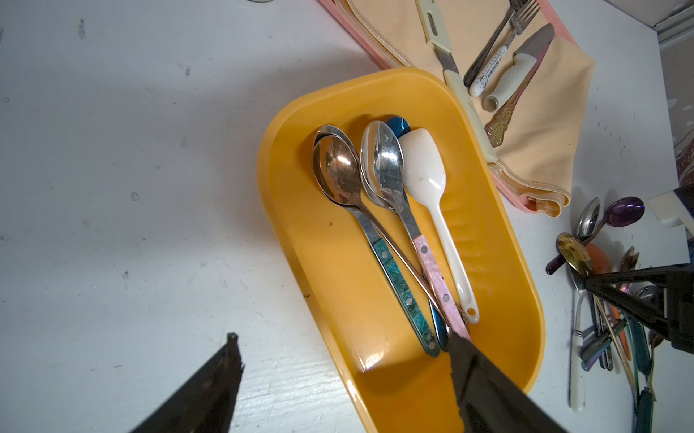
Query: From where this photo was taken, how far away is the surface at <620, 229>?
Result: 375 millimetres.
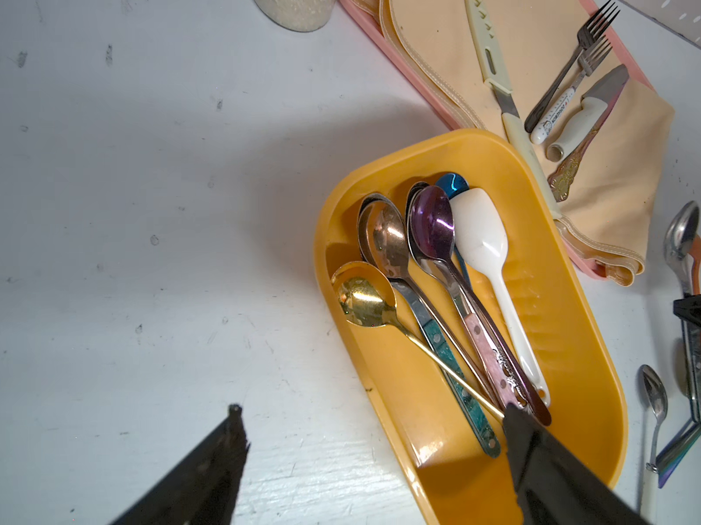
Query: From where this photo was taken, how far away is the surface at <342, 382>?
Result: 209 millimetres.
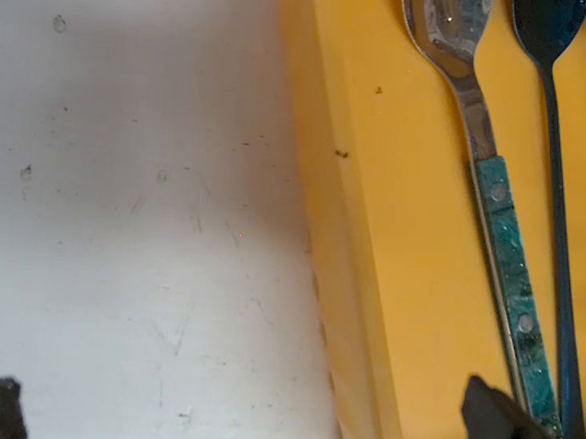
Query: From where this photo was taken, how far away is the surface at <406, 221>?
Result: 213 millimetres.
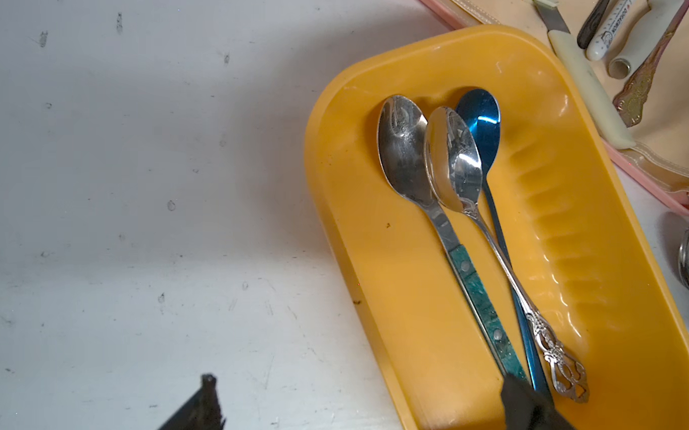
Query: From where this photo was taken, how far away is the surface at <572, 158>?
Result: 202 millimetres.
